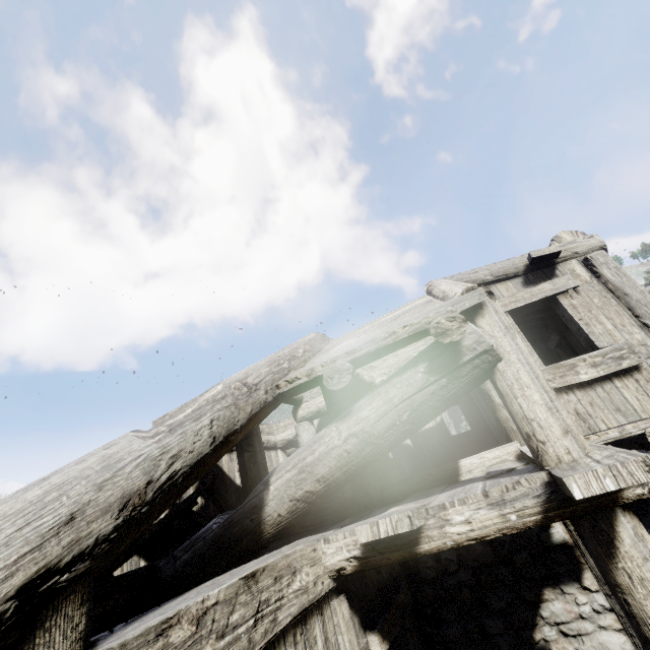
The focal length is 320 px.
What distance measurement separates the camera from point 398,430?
310 cm

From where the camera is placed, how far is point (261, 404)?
3.15 metres

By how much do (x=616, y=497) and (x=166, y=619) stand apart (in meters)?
2.97

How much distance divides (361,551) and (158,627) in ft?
5.93

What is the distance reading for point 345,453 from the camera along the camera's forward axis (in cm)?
317

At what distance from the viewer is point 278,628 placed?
223 centimetres

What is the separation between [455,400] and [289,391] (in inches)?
75.3

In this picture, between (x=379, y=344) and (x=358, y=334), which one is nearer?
(x=379, y=344)

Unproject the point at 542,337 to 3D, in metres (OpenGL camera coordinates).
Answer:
(5.81, -0.34, -8.67)

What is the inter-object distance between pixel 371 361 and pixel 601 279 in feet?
12.1

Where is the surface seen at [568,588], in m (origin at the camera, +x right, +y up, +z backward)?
(2.90, -3.14, -3.88)

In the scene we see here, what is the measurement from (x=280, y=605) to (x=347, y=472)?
1.17 m

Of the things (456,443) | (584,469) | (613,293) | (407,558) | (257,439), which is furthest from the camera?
(456,443)

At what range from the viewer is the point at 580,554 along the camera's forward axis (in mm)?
3938

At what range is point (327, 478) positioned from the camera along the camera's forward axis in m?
3.21

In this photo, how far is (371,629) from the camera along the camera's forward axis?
321 centimetres

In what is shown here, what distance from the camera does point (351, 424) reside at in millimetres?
3234

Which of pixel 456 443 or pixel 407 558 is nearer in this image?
pixel 407 558

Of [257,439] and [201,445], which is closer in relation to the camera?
[201,445]

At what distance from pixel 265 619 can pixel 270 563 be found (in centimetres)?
32

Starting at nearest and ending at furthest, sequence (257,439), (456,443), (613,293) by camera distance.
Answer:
1. (613,293)
2. (257,439)
3. (456,443)

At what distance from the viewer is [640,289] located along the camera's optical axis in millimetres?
4555

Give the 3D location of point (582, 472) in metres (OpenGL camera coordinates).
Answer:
(1.59, -0.91, -2.01)
